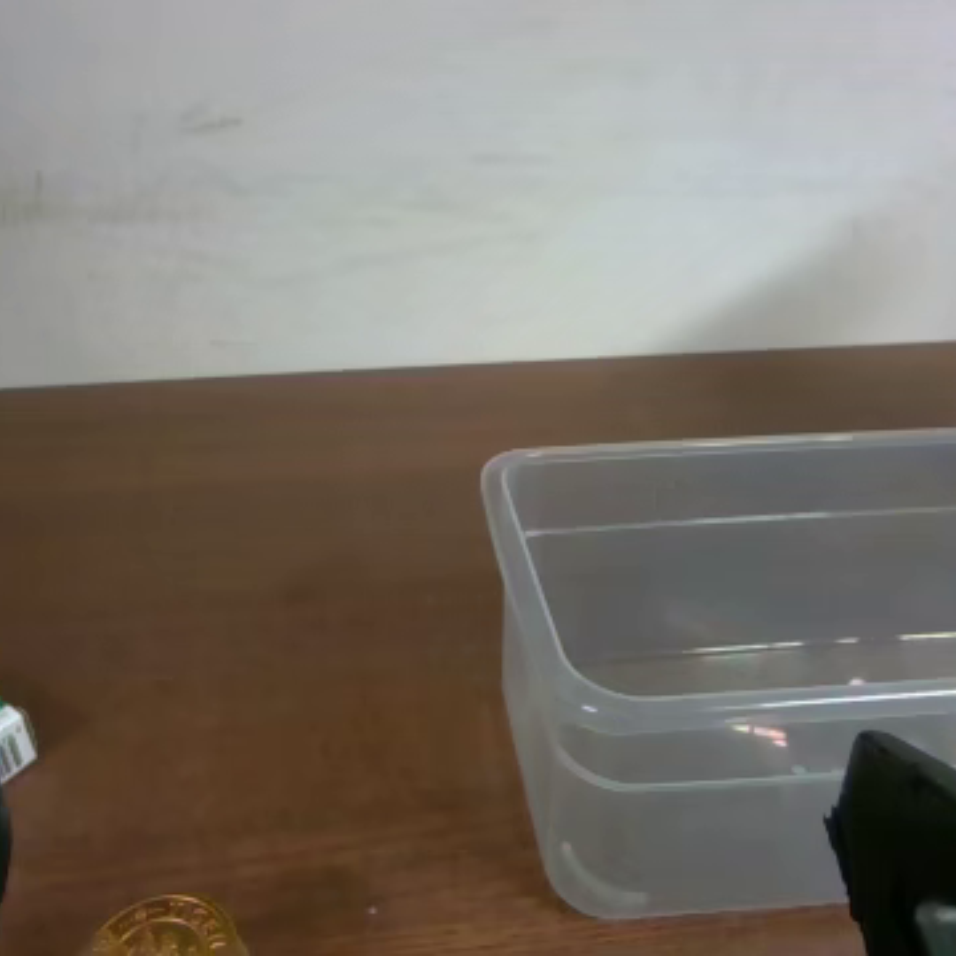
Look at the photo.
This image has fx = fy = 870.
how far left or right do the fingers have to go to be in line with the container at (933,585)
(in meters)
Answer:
right by 0.208
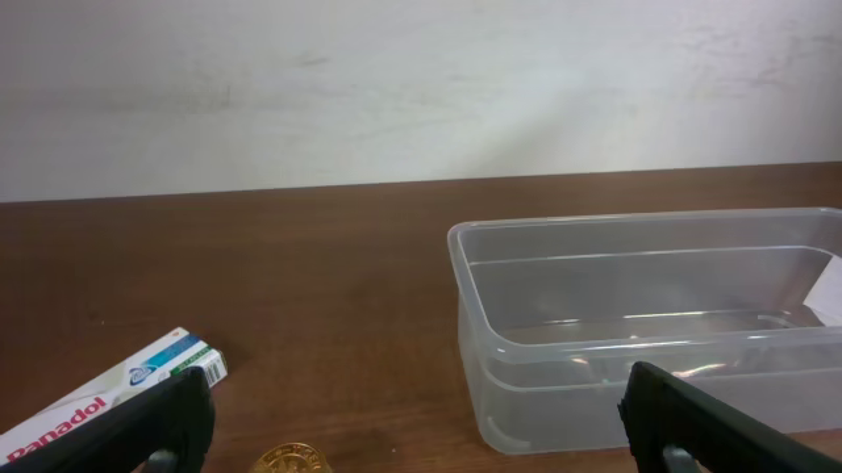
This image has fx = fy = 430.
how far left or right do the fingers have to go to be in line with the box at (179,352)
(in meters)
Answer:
left by 0.172
